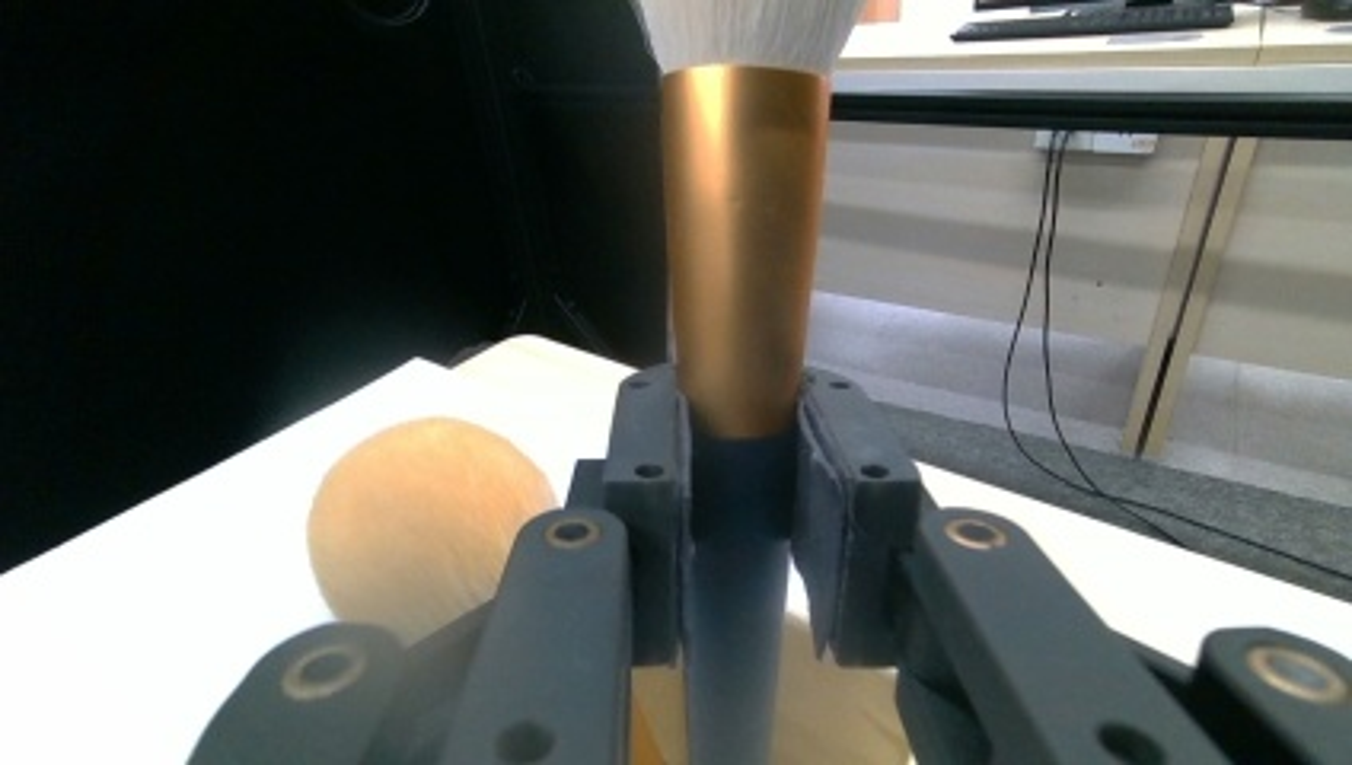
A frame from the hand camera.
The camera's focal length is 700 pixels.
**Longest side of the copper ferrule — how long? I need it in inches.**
1.8 inches

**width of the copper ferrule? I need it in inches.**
0.7 inches

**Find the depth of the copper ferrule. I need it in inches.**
3.1 inches

